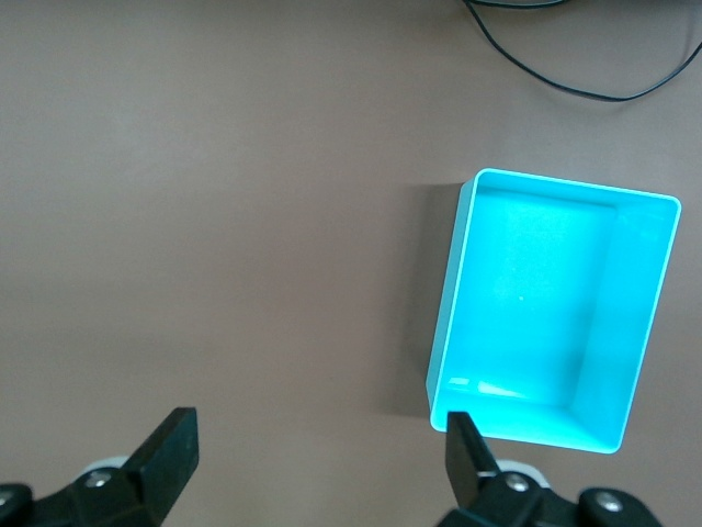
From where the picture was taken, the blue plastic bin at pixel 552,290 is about 59 cm away.
